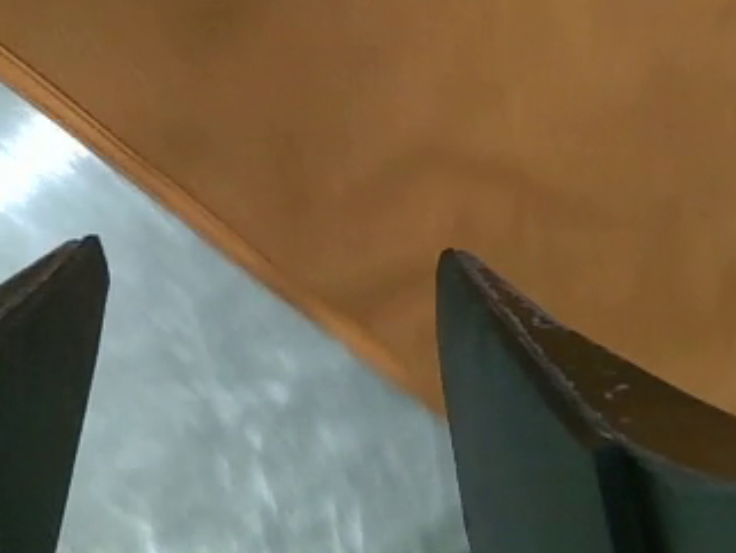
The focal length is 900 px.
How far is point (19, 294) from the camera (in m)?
0.12
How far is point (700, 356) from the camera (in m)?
0.34
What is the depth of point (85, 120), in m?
0.25
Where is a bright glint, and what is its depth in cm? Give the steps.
Position in the image: (21, 164)
Endpoints: (5, 137), (39, 192)
Span in pixels = sqrt((39 - 5)^2 + (192 - 137)^2) = 65 px
Real span ≈ 1.8 cm
Depth = focal length * real span / span in pixels = 900 * 1.8 / 65 = 24.9 cm
